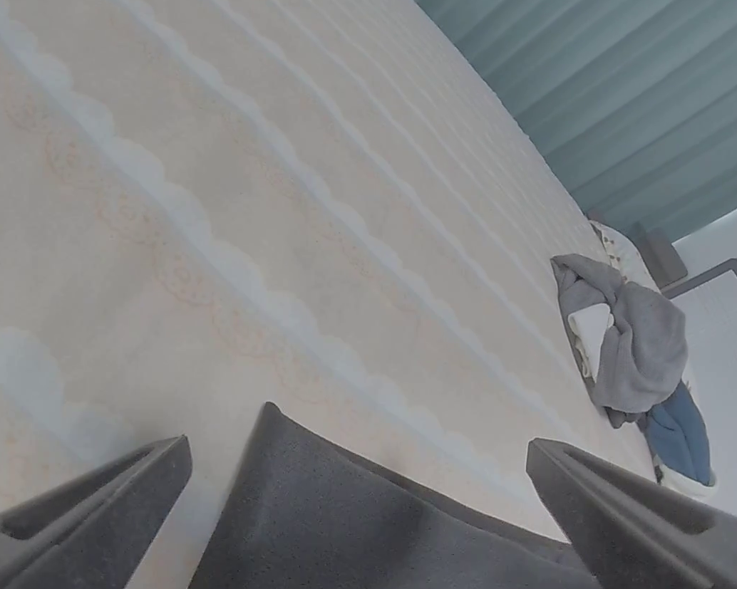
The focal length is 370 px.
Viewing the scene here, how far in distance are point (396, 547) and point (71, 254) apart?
149 mm

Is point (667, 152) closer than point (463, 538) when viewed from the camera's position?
No

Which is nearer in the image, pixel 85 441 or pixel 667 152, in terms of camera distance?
pixel 85 441

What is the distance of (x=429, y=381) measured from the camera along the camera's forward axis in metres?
0.190

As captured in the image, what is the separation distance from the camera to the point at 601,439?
0.359 m

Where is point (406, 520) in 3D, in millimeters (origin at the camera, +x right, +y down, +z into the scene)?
(15, 87, 131)

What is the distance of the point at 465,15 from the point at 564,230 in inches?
38.20

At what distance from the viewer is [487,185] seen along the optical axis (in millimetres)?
426

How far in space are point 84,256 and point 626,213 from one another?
72.01 inches

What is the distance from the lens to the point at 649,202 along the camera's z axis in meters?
1.342

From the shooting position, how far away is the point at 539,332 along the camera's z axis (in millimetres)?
338

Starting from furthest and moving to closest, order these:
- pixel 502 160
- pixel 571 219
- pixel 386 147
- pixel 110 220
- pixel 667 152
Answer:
pixel 667 152
pixel 571 219
pixel 502 160
pixel 386 147
pixel 110 220

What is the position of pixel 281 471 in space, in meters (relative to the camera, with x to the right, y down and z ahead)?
(-0.027, 0.055, 0.108)

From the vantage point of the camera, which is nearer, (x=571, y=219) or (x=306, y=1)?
(x=306, y=1)

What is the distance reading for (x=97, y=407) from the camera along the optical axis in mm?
86

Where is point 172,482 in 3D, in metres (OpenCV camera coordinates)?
(-0.049, 0.049, 0.083)

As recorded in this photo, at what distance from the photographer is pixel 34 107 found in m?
0.096

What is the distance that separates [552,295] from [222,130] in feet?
1.327

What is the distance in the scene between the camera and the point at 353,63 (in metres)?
0.309

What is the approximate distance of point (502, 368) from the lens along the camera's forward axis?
254mm

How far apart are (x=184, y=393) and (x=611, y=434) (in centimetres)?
47.9

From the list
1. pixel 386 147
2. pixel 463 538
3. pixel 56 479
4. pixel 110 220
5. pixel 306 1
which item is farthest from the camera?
pixel 306 1

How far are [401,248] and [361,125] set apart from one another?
0.348 ft
